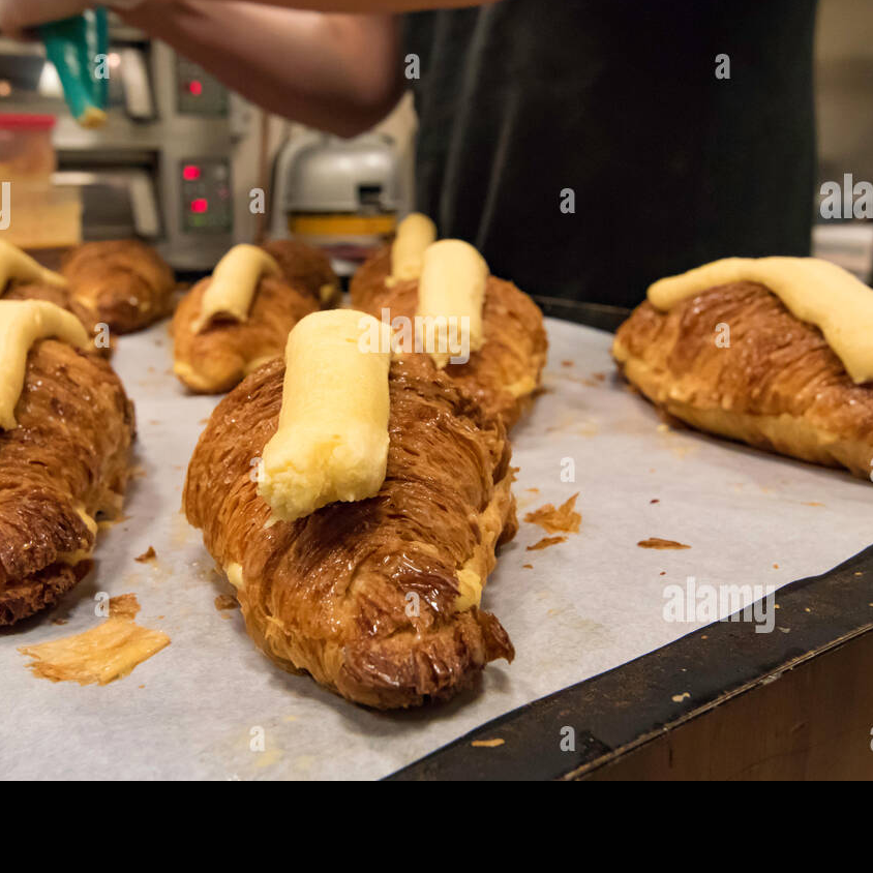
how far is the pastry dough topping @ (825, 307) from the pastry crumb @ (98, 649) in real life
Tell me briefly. Estimated: 297 mm.
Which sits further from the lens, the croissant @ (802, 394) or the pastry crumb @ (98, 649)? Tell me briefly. Probably the croissant.
